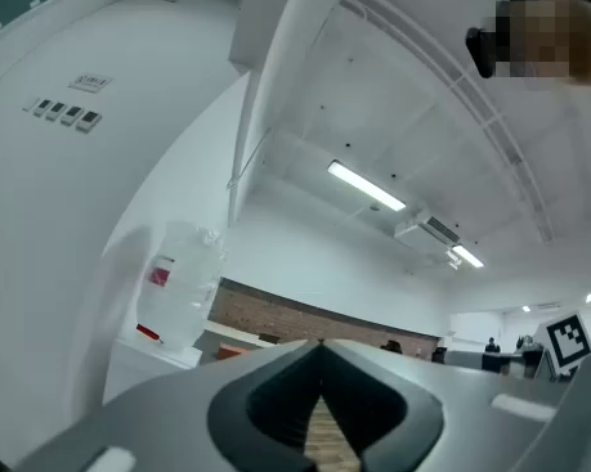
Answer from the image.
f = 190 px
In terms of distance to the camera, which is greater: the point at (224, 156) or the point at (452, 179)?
the point at (452, 179)
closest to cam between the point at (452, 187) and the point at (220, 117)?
the point at (220, 117)
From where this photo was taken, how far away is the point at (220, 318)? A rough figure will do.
around 2.6 m
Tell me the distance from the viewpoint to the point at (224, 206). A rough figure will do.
around 2.0 m
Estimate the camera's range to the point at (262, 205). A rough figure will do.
around 3.2 m
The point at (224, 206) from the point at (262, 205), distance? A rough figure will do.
around 1.2 m
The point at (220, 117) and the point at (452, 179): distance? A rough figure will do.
around 2.9 m
